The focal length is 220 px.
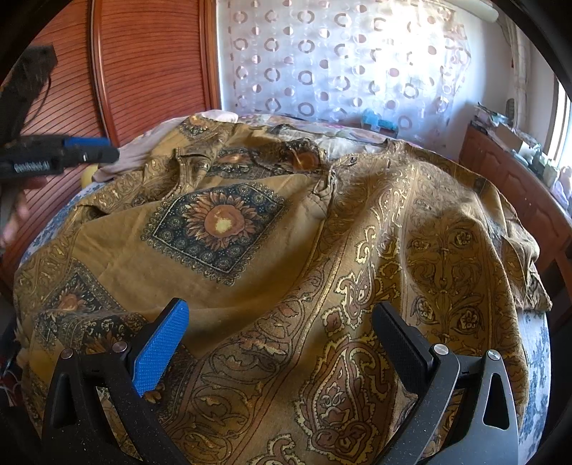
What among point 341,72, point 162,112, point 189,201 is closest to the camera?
point 189,201

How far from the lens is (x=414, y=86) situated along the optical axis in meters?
1.282

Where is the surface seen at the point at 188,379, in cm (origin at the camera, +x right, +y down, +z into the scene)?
(-4.5, 7.1, 8.6)

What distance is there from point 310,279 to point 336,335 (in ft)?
0.108

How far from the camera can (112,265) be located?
14.8cm

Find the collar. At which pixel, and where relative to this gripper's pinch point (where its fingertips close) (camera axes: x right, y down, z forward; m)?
(193, 161), offset (-0.108, -0.130, 0.118)

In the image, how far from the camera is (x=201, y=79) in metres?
0.980

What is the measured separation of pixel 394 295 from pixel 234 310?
97 mm

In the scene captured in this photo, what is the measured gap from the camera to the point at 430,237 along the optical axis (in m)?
0.162

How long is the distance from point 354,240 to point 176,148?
0.923 feet

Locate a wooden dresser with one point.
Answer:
(518, 172)

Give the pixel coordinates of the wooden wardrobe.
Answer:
[150,64]

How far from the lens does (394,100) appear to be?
4.786 ft

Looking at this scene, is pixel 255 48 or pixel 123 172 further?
pixel 255 48

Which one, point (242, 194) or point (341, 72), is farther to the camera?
point (341, 72)

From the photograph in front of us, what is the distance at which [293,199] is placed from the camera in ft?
0.621

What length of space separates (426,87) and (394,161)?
1.850m

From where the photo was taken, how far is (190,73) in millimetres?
882

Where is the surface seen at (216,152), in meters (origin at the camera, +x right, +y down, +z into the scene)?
(-0.085, -0.112, 0.271)

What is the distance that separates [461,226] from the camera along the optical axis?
0.470ft

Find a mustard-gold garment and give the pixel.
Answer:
(304, 250)
